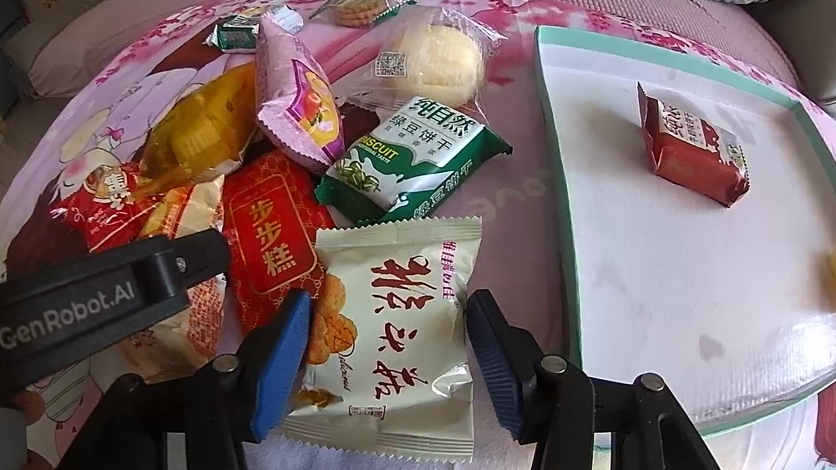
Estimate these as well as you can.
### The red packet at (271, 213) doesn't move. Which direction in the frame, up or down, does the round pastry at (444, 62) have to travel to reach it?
down

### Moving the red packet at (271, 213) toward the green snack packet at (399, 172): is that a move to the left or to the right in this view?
right

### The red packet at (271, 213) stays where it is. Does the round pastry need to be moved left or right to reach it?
left

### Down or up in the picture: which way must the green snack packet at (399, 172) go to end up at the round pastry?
up

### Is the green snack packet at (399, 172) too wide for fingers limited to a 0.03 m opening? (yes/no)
Yes.

